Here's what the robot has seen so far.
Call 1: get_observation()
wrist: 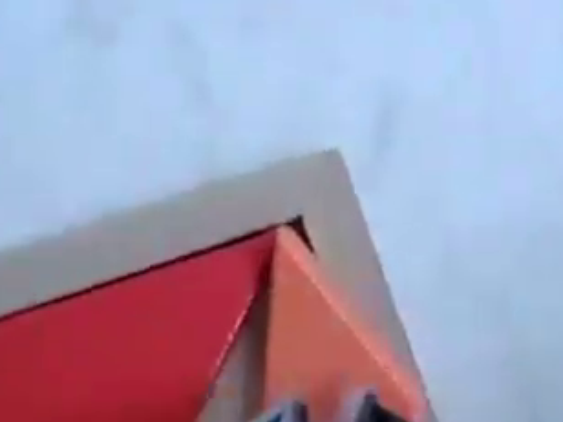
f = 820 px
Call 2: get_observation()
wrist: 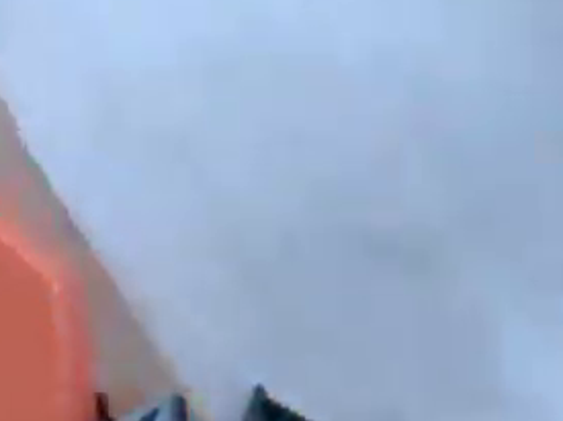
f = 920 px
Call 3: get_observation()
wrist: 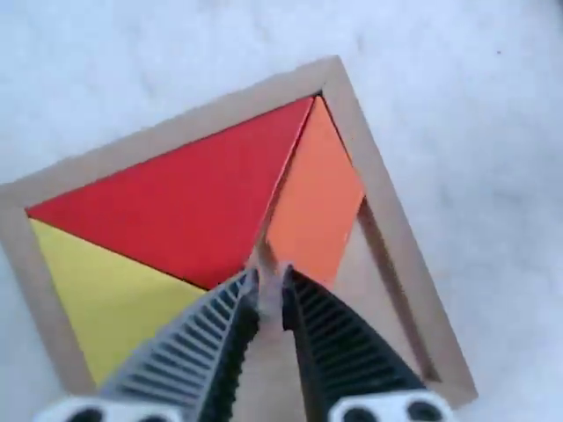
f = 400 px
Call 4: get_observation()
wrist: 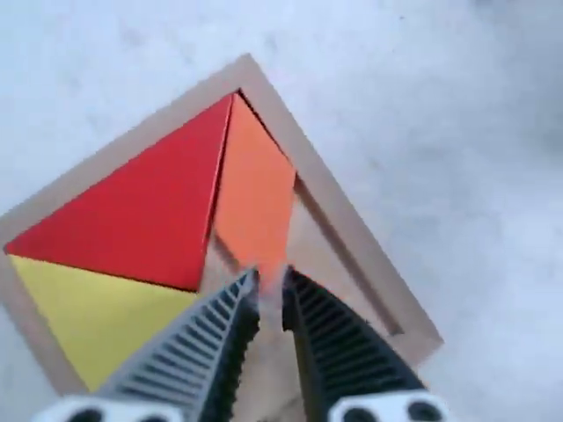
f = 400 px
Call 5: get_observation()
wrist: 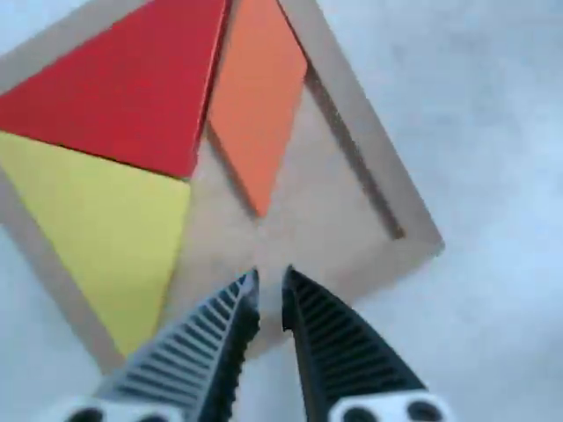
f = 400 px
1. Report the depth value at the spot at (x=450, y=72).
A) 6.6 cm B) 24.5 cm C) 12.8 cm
C
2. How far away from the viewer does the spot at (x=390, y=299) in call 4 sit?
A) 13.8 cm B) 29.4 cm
A
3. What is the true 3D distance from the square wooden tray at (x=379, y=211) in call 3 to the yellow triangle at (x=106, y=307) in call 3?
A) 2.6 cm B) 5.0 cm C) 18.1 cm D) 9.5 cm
D
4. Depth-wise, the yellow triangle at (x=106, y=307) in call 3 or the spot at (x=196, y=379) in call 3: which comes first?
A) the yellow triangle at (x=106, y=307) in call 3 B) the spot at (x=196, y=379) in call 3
B
